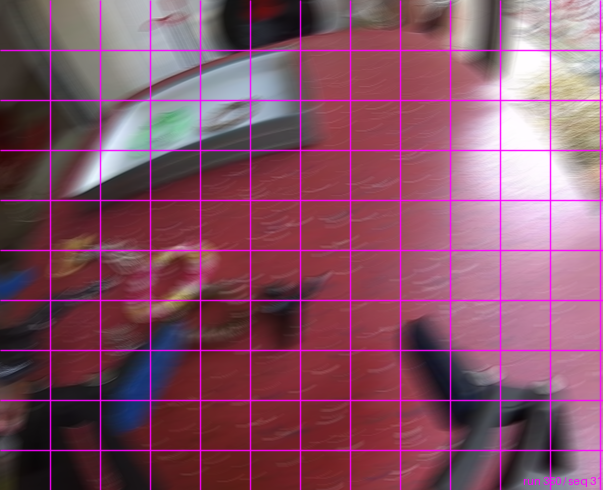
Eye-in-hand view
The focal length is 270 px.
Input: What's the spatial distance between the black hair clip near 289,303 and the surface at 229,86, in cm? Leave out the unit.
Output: 32.8
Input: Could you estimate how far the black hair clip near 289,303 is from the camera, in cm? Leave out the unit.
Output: 13.7
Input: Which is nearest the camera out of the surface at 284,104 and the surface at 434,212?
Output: surface at 434,212
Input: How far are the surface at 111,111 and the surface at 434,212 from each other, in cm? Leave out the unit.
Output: 67.1
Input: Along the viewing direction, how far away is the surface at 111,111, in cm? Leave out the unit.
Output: 44.4
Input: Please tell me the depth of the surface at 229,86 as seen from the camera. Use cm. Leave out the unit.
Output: 31.9
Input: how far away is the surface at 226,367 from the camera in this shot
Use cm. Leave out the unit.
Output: 14.1
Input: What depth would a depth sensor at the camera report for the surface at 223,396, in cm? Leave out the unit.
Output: 13.2
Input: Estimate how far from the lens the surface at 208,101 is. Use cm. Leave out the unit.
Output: 30.7
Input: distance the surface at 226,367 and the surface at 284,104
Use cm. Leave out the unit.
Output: 25.6
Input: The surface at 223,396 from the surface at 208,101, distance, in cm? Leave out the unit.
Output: 34.5
